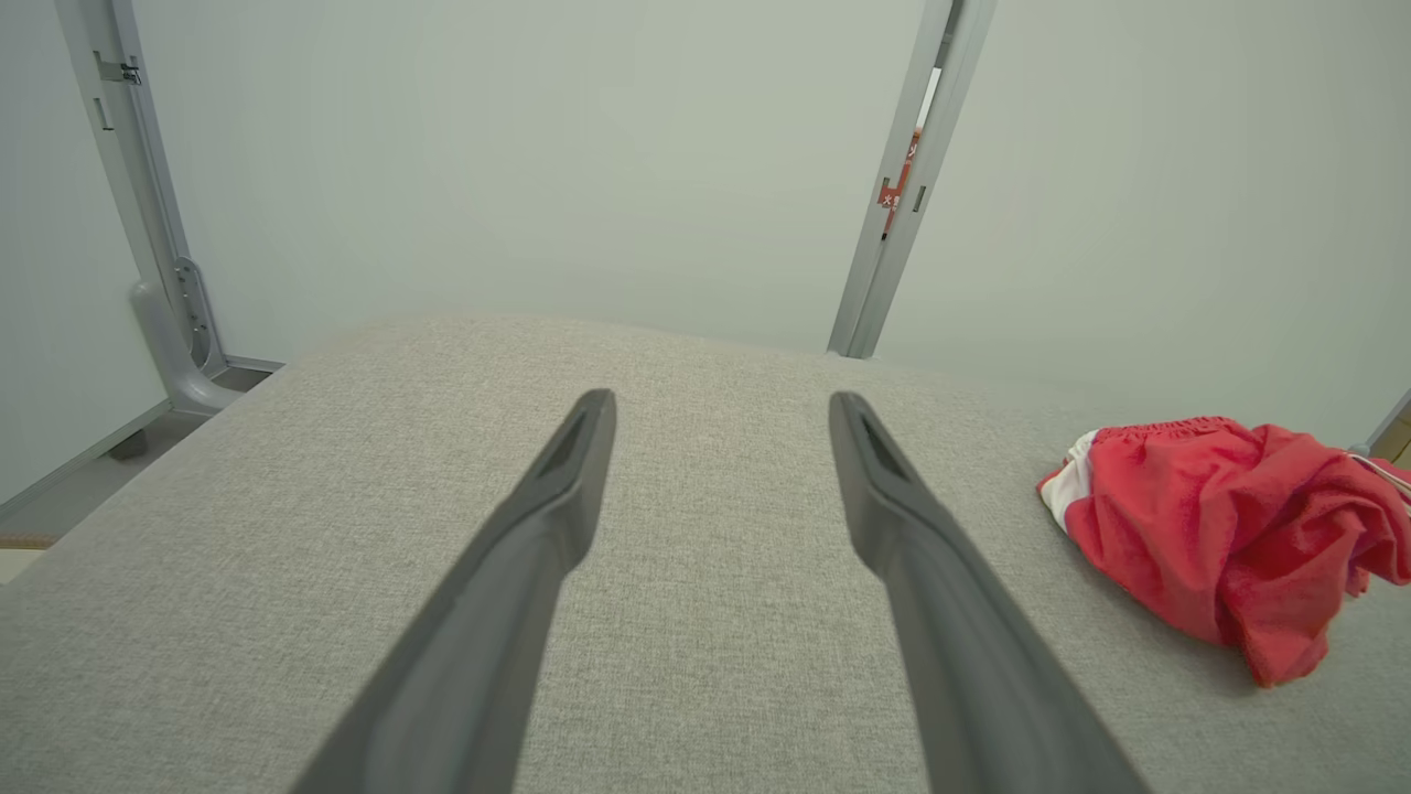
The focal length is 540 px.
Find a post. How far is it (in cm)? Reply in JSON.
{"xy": [876, 287], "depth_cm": 78.9}
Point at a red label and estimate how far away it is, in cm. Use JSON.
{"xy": [889, 195], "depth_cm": 72.5}
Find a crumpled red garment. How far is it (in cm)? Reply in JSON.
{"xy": [1212, 528], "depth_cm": 24.1}
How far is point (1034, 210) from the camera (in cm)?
72.9
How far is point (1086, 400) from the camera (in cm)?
51.3
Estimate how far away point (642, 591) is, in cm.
24.6
